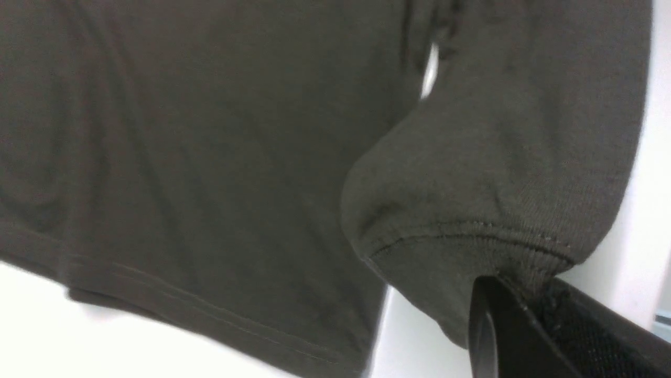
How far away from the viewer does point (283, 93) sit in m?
0.30

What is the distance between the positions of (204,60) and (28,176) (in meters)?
0.16

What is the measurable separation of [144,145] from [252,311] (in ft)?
0.44

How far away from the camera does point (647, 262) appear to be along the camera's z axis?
256 mm

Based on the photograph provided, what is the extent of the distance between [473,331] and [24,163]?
1.165ft

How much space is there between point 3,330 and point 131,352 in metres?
0.11

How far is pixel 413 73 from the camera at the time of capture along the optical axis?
287 mm

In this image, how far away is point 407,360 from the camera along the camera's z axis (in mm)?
287

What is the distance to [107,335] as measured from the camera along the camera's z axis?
33.2 centimetres

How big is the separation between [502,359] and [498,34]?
0.22 meters

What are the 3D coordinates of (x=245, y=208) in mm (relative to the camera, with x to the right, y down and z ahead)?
(-60, 9, 308)

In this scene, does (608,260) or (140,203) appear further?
(140,203)

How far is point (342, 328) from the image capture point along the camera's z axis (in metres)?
0.30

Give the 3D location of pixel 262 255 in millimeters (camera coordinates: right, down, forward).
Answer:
(-48, 39, 307)

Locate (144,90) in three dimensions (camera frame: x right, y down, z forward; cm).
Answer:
(-13.1, -7.1, 32.4)

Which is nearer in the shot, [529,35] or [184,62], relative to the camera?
[529,35]

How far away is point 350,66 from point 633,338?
0.23 metres

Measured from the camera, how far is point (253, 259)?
30.8 cm

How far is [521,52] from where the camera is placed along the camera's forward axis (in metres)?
0.24

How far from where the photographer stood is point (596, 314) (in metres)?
0.10
